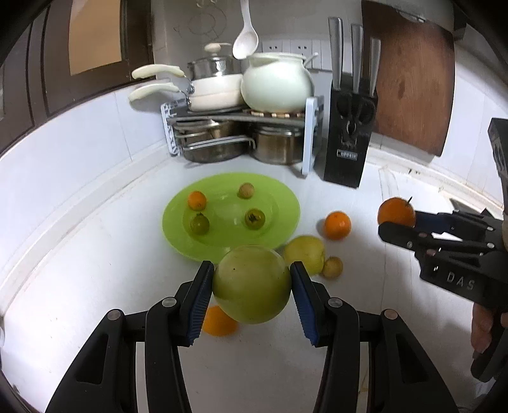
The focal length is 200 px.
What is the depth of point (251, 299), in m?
0.092
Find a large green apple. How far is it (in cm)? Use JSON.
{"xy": [251, 283], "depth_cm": 9.3}
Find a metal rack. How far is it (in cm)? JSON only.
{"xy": [244, 118], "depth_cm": 36.6}
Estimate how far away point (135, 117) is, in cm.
39.8
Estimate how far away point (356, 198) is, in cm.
34.5
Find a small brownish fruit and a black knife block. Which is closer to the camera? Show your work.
Small brownish fruit: at (332, 267), depth ~ 20.8 cm
Black knife block: at (349, 140), depth ~ 32.4 cm
Depths: 20.8 < 32.4
Closer: small brownish fruit
